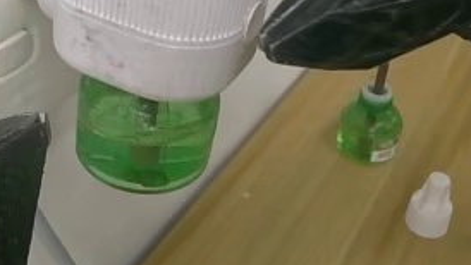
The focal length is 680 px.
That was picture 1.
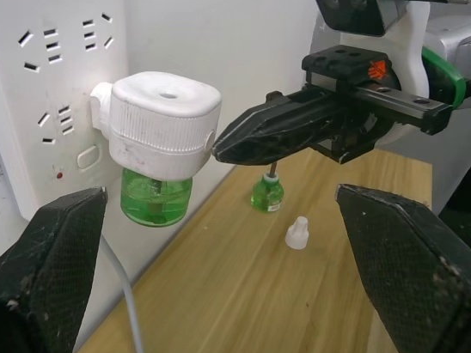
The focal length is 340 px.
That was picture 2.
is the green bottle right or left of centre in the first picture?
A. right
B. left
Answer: B.
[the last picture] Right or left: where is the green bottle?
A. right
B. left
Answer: B.
